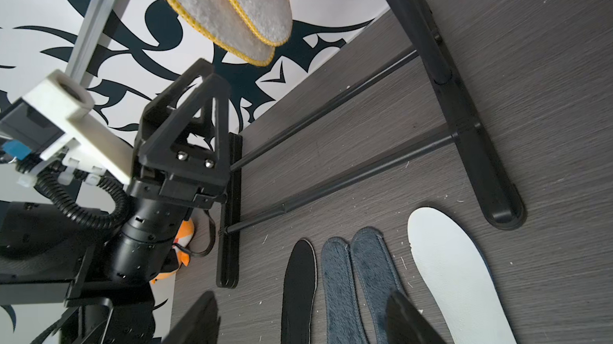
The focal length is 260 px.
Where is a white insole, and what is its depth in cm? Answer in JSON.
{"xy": [449, 261], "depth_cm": 32.4}
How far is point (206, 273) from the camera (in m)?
0.699
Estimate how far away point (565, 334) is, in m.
0.249
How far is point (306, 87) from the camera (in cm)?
64.5
